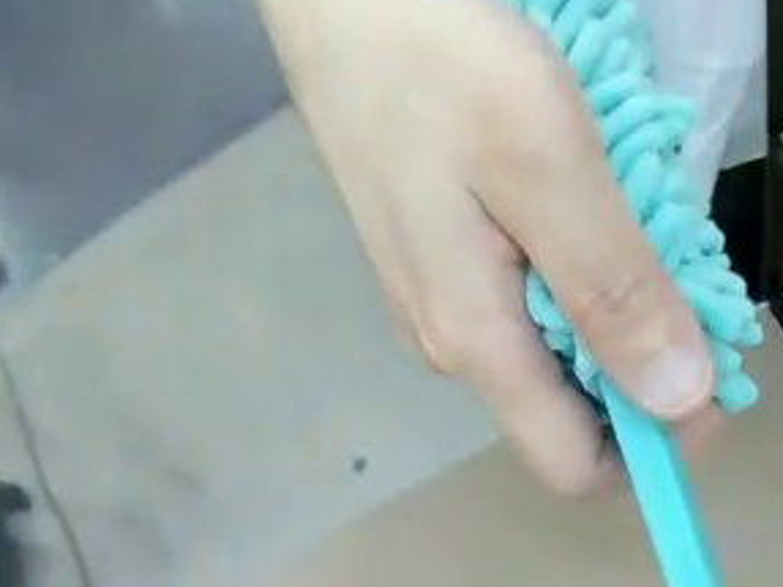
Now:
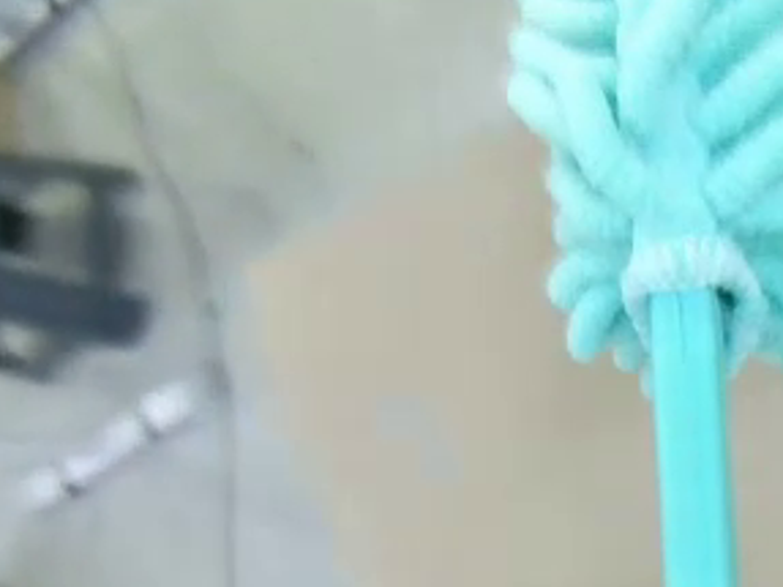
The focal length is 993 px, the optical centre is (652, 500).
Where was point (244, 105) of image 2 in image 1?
[126, 430]
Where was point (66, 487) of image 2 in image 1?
out of view
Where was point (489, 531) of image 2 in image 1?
out of view
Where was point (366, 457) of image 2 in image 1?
out of view
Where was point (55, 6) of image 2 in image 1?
out of view
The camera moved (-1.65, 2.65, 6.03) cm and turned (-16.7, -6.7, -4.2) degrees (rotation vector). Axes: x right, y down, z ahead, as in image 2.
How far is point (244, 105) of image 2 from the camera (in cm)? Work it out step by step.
Match in image 1: (126, 430)
Lens distortion: too large to triangulate
Depth by eye ≈ 149.6 cm
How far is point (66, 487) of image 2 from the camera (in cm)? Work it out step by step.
Match in image 1: out of view, so can't triangulate
Depth by eye ≈ 157.4 cm
